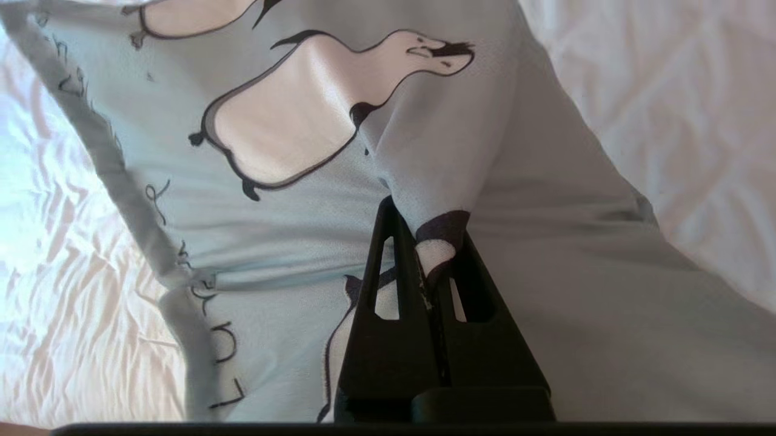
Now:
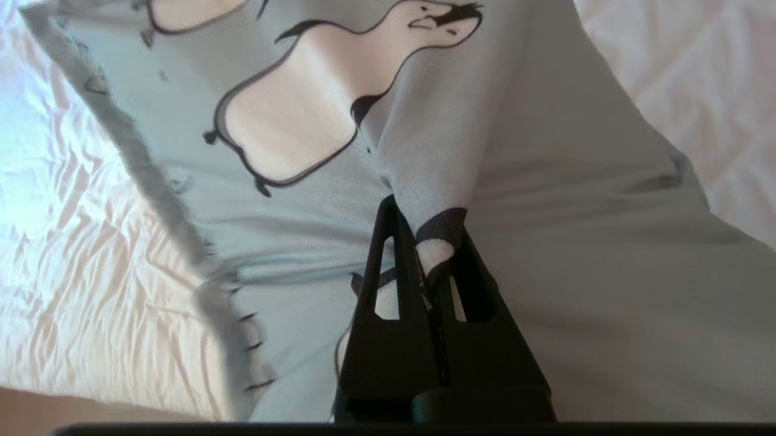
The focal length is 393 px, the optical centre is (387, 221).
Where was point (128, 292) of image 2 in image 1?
[120, 325]
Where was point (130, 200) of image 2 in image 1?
[117, 231]
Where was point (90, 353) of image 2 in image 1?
[86, 388]
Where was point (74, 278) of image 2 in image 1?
[66, 313]
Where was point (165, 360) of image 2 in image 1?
[161, 393]
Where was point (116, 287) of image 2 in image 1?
[107, 321]
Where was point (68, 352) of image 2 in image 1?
[65, 386]
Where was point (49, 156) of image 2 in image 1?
[34, 188]
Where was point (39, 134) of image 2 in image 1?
[22, 165]
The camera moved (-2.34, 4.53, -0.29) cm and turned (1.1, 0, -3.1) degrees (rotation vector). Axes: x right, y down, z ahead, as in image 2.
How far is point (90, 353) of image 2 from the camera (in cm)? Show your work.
Same point in image 1: (86, 388)
Lens distortion: small
With the camera's turn undone = (86, 388) rotated by (-1.1, 0, 3.1) degrees = (75, 380)
Parallax in y = 380 − 353 = 27 px
Pixels from centre = 380 − 221 = 159 px
Depth = (focal length × move down − pixels from centre × move ahead) ÷ parallax = (393 × 4.53 − 159 × (-0.29)) ÷ 27 = (1780.29 − (-46.11)) ÷ 27 = 1826.4 ÷ 27 = 67.6 cm
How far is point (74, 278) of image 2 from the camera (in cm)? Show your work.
Same point in image 1: (66, 313)
Lens distortion: small
With the camera's turn undone = (66, 313) rotated by (-1.1, 0, 3.1) degrees = (60, 303)
Parallax in y = 303 − 278 = 25 px
Pixels from centre = 303 − 221 = 82 px
Depth = (focal length × move down − pixels from centre × move ahead) ÷ parallax = (393 × 4.53 − 82 × (-0.29)) ÷ 25 = (1780.29 − (-23.78)) ÷ 25 = 1804.07 ÷ 25 = 72.2 cm
